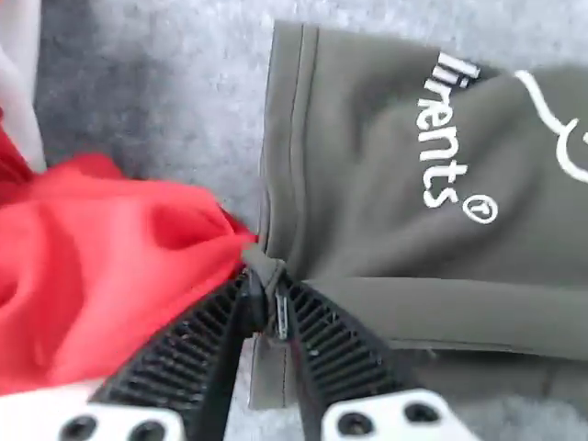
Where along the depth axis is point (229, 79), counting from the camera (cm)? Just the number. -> 18.5
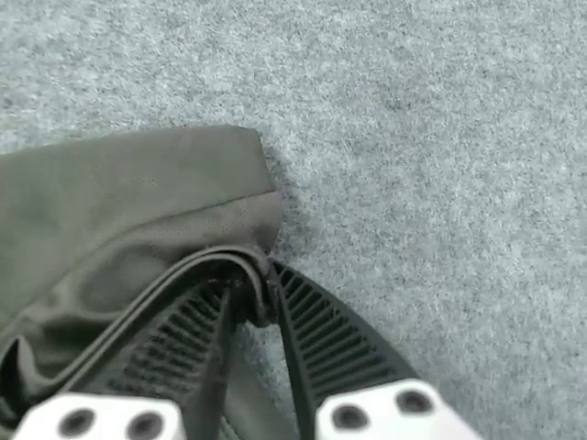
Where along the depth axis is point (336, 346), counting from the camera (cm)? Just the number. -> 9.5
